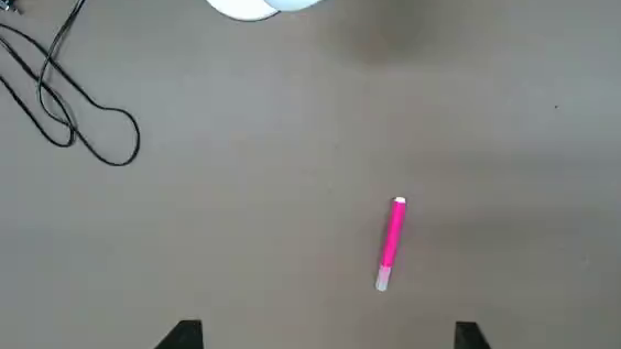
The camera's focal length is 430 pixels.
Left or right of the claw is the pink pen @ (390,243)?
Looks like right.
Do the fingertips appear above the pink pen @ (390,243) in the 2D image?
No.
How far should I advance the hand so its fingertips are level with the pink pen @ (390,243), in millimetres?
It's 419 mm.
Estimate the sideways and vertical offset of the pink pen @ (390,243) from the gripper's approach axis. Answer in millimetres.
You'd move 50 mm right and 76 mm down.
